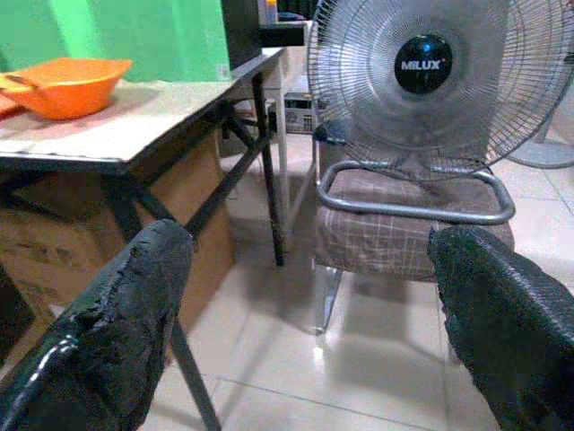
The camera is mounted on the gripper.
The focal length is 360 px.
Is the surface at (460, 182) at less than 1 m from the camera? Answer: yes
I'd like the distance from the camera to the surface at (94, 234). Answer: 0.682 m
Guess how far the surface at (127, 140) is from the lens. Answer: 0.456 m
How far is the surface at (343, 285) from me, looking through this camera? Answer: 1.121 m
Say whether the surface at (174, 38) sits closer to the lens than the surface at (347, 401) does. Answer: yes
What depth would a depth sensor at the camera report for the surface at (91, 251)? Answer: 0.690 m
